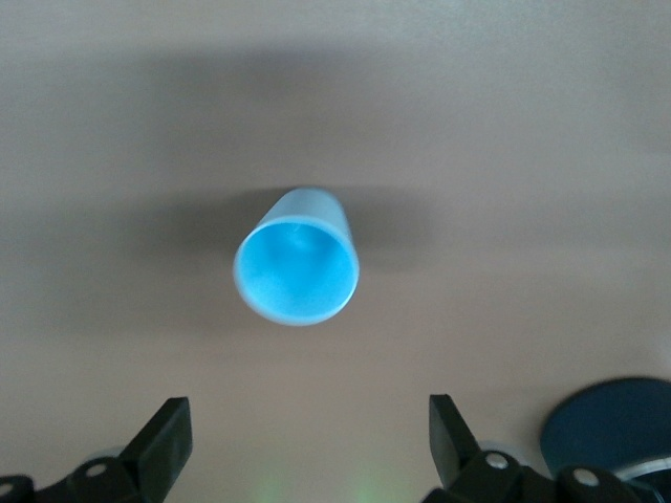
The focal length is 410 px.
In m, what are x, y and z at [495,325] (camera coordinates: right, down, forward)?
(0.143, 0.066, 0.367)

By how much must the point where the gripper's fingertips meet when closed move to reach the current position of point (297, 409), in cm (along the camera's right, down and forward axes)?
(-3.3, 10.7, 26.9)

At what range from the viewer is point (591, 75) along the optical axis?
263mm

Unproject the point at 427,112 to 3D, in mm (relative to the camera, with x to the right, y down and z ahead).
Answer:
(62, -97, 280)

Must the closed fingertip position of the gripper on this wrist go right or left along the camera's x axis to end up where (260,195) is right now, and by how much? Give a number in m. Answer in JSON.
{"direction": "left", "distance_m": 0.050}

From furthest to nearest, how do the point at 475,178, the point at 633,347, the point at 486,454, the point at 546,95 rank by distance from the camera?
the point at 633,347 → the point at 475,178 → the point at 546,95 → the point at 486,454

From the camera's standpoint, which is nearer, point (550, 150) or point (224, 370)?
point (550, 150)

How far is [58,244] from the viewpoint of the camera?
0.344m

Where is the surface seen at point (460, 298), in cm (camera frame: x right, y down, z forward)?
(10.7, 3.9, 35.5)

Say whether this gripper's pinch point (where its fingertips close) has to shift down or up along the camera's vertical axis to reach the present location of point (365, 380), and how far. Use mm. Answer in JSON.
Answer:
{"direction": "down", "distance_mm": 69}

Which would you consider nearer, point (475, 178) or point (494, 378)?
point (475, 178)

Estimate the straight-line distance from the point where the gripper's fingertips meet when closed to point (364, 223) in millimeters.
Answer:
183

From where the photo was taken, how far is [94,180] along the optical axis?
315mm

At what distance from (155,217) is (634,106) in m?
0.360

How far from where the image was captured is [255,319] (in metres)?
0.375

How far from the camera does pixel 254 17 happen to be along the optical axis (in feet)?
0.838

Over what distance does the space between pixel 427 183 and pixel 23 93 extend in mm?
296

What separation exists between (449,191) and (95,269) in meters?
0.308

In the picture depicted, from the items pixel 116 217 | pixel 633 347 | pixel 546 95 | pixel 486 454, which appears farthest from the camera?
pixel 633 347

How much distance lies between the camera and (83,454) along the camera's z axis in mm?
488

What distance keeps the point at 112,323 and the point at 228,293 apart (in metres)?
0.123

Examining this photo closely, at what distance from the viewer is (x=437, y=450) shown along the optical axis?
0.440 feet

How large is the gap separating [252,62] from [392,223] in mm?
154

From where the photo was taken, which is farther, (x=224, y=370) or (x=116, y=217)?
(x=224, y=370)

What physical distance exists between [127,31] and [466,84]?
226 mm

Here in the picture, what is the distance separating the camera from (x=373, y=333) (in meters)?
0.378

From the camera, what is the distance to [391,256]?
0.337 m
